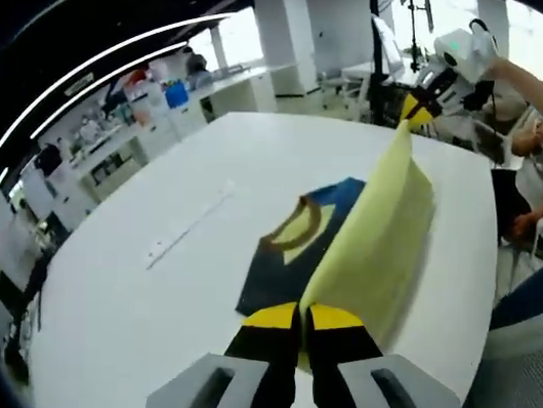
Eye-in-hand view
which is deeper point (x=456, y=301) or point (x=192, y=44)
Tell me briefly. -> Of point (x=456, y=301) and point (x=192, y=44), the one sitting further away is point (x=192, y=44).
which is deeper point (x=334, y=274) or point (x=141, y=70)
Tell me briefly. -> Of point (x=334, y=274) and point (x=141, y=70), the one sitting further away is point (x=141, y=70).
which is deeper point (x=283, y=85) or point (x=214, y=178)
Tell me briefly. -> Of point (x=283, y=85) and point (x=214, y=178), the one sitting further away is point (x=283, y=85).
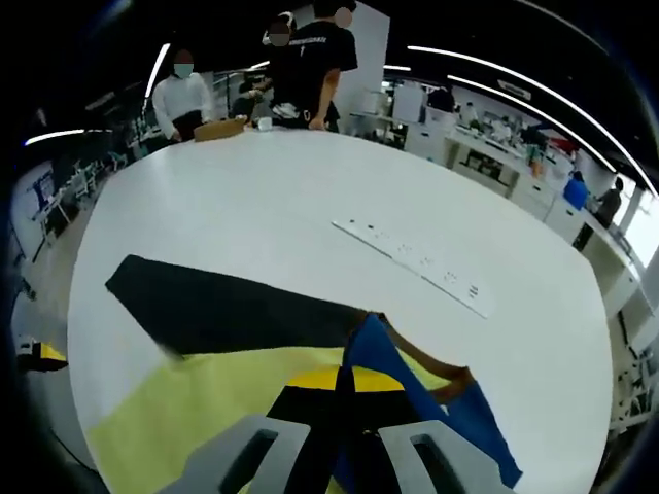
which is deeper point (x=193, y=224) or point (x=466, y=183)
Tell me briefly. -> Of point (x=193, y=224) and point (x=466, y=183), the one sitting further away is point (x=466, y=183).
which is deeper point (x=348, y=121) or point (x=317, y=390)
Tell me briefly. -> Of point (x=348, y=121) and point (x=317, y=390), the one sitting further away is point (x=348, y=121).
which is deeper point (x=368, y=225) or point (x=391, y=261)
Tell me briefly. -> Of point (x=368, y=225) and point (x=391, y=261), the one sitting further away is point (x=368, y=225).
